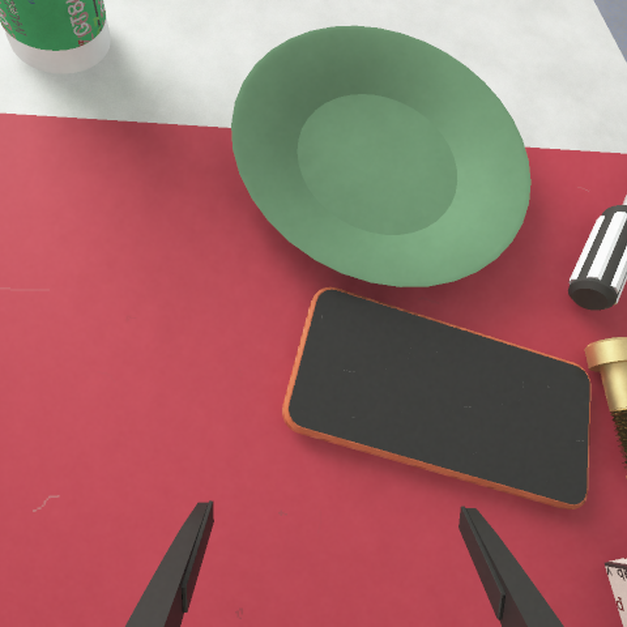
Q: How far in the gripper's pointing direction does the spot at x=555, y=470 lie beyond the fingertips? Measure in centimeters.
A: Looks like 6.8cm.
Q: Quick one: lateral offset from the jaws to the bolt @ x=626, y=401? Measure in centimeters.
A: Estimate: 14.4cm right.
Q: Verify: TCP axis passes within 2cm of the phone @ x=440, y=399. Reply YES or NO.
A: NO
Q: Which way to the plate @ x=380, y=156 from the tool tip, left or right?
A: My answer: right.
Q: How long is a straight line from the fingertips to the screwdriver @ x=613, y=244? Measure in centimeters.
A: About 21.2cm.
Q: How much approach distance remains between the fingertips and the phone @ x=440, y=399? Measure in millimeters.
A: About 77mm.
